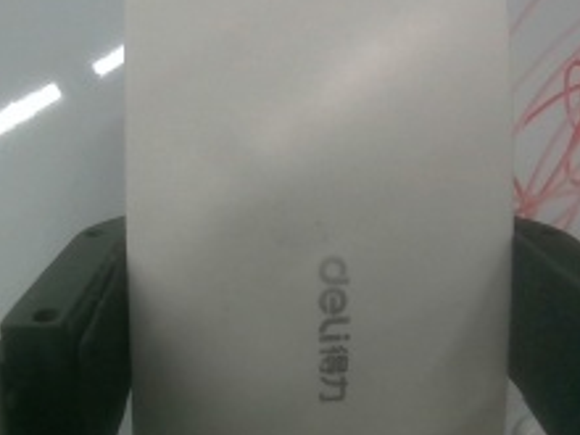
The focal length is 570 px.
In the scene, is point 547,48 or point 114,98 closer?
point 114,98

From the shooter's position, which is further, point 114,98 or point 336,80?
point 114,98

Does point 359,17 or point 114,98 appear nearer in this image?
point 359,17

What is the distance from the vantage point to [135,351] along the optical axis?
3.39 inches

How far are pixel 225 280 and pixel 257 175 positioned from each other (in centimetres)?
1.6

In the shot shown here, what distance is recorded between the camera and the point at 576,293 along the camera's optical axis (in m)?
0.08

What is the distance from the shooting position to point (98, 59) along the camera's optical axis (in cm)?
13.9

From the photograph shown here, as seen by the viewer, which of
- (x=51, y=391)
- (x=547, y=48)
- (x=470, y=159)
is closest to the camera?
(x=51, y=391)

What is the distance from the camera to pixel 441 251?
0.09m

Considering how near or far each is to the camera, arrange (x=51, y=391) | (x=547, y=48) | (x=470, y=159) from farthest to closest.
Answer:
(x=547, y=48) > (x=470, y=159) > (x=51, y=391)

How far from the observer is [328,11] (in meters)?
0.09

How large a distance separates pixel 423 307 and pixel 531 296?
0.62 inches

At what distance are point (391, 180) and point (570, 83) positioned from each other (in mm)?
129

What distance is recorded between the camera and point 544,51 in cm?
18.2

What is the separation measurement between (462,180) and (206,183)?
0.04m

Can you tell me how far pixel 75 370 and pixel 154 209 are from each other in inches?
1.05

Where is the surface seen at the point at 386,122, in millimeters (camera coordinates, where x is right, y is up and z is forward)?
(14, 14, 87)

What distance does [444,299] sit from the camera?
8.9 centimetres

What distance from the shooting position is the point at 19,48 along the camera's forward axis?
0.13 meters

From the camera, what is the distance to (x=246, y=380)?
3.39 inches

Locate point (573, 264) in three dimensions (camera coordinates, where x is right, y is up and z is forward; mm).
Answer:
(39, -7, 81)

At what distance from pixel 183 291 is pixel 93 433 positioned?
0.076ft

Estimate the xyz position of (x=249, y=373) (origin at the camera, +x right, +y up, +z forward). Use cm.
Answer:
(-0.6, -2.3, 8.6)
